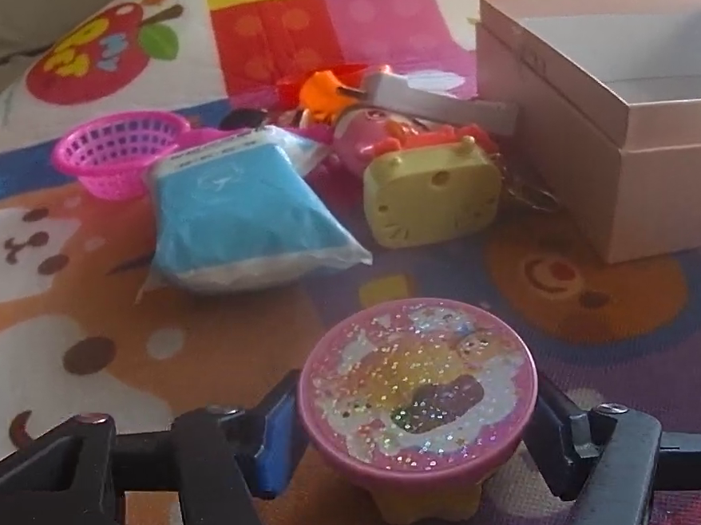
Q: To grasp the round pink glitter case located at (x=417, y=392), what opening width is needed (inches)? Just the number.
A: 2.0
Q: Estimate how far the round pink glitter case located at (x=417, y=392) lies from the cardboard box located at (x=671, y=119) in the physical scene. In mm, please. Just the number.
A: 146
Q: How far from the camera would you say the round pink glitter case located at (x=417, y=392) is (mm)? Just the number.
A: 126
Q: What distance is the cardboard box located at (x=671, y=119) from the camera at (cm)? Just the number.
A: 20.5
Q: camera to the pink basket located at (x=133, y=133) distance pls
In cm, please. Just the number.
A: 33.8
